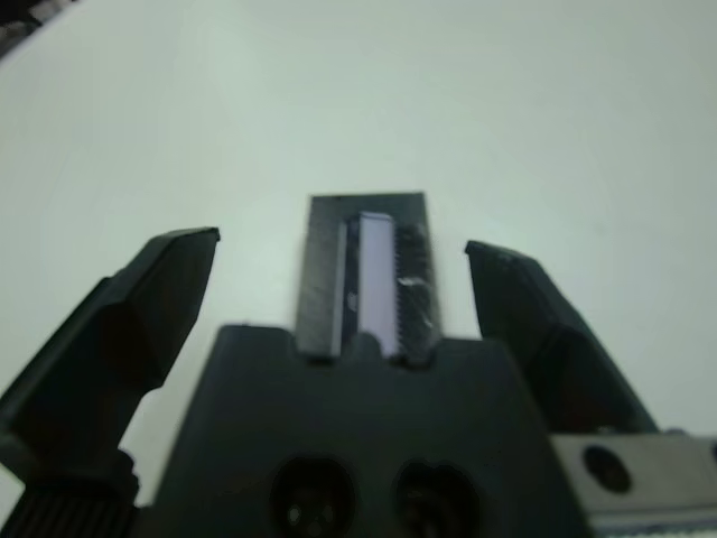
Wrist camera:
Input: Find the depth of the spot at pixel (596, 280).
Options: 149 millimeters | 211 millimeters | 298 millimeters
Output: 149 millimeters
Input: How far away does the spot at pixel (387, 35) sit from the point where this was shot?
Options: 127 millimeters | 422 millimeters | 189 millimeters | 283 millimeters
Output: 283 millimeters
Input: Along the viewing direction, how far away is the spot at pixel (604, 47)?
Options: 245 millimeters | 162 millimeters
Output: 245 millimeters
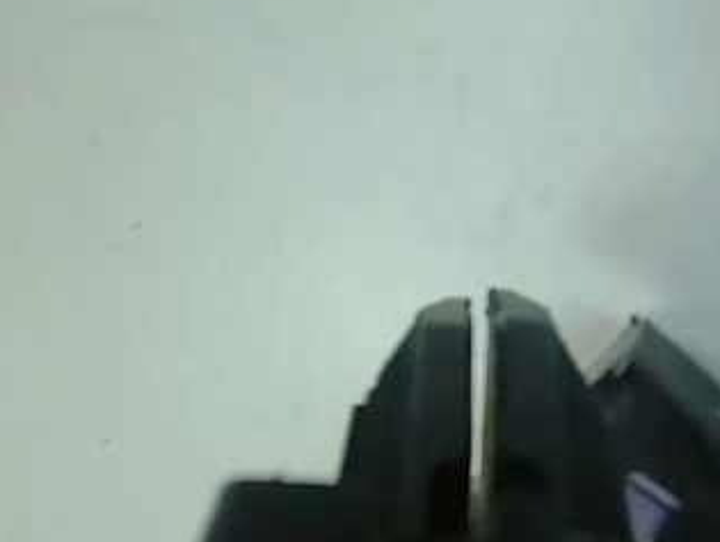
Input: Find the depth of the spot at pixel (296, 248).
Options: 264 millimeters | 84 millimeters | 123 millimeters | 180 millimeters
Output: 180 millimeters
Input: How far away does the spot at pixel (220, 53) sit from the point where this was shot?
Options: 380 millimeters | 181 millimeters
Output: 181 millimeters
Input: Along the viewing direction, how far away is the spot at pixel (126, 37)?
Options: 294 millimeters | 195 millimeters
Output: 195 millimeters
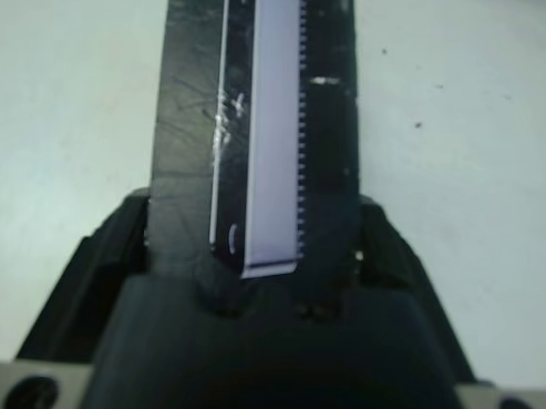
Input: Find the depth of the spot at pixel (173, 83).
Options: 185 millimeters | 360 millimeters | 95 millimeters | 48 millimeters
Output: 95 millimeters
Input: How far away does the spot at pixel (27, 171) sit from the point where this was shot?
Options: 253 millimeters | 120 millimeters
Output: 120 millimeters
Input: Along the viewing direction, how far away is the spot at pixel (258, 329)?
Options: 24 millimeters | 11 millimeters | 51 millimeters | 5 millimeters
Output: 51 millimeters
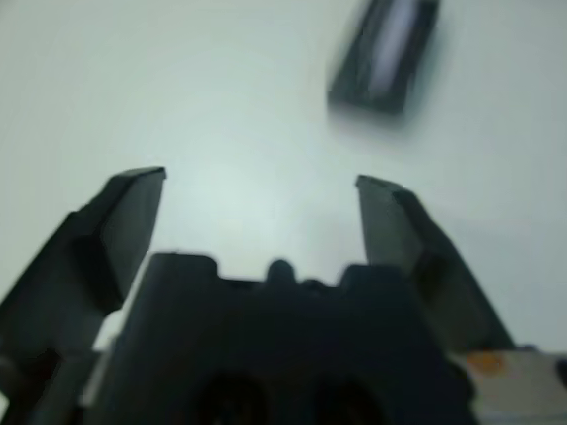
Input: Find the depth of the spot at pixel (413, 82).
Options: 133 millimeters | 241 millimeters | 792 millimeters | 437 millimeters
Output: 241 millimeters
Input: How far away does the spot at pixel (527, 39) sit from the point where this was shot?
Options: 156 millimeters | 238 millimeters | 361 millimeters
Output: 238 millimeters
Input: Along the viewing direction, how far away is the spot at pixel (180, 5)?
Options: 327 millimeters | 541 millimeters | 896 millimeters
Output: 327 millimeters
